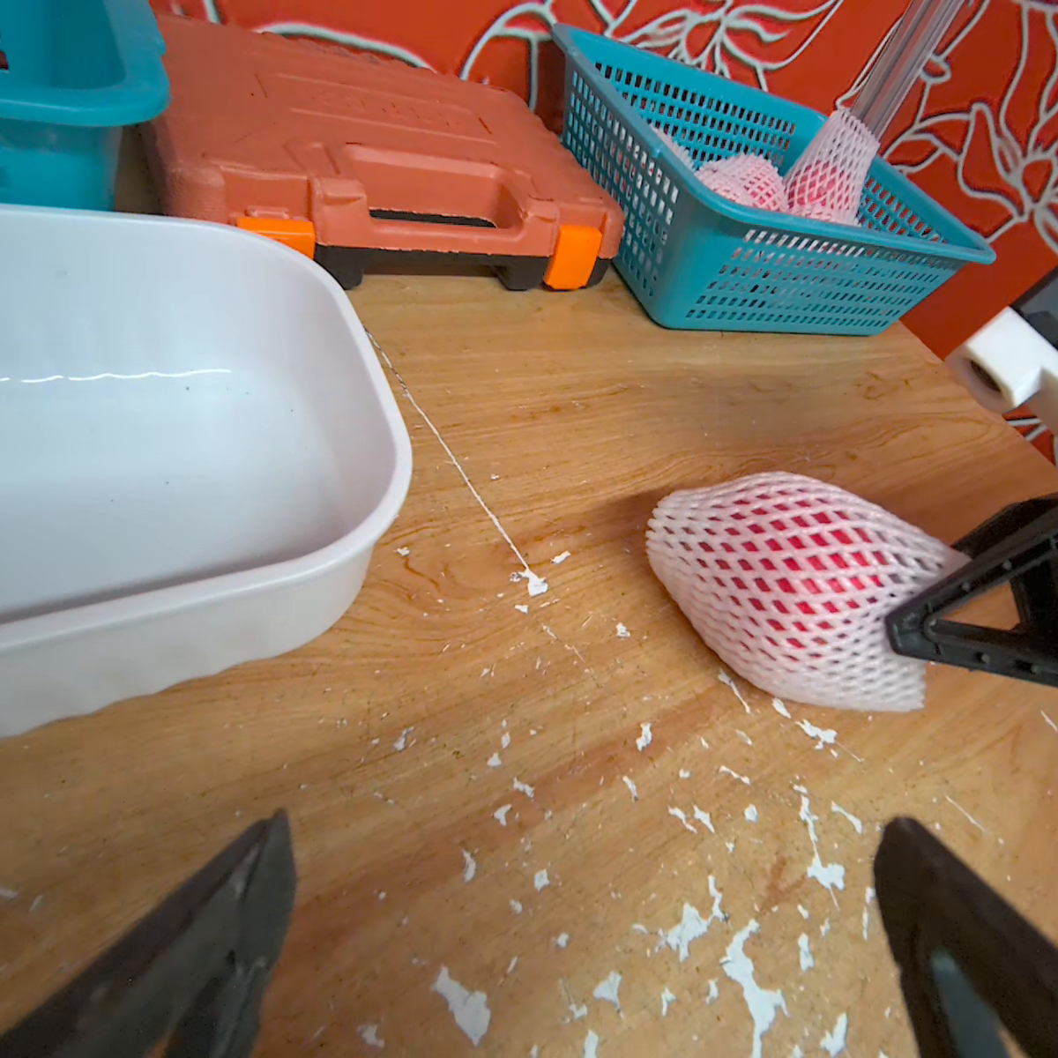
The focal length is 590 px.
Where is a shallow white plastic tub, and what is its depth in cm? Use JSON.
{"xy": [70, 438], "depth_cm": 22.5}
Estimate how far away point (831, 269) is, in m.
0.441
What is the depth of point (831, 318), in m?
0.509
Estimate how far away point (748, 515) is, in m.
0.246
